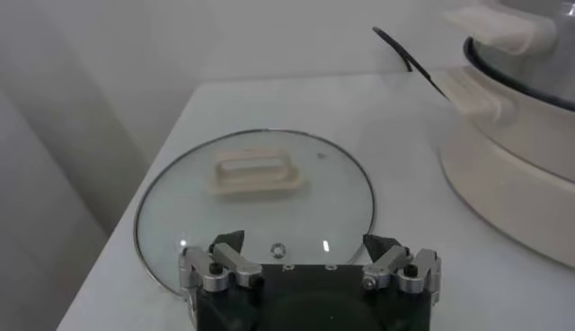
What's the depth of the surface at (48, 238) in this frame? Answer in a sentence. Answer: It's about 567 mm away.
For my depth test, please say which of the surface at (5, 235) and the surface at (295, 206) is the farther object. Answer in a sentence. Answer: The surface at (5, 235) is further away.
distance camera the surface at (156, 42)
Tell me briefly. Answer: Roughly 573 mm from the viewpoint.
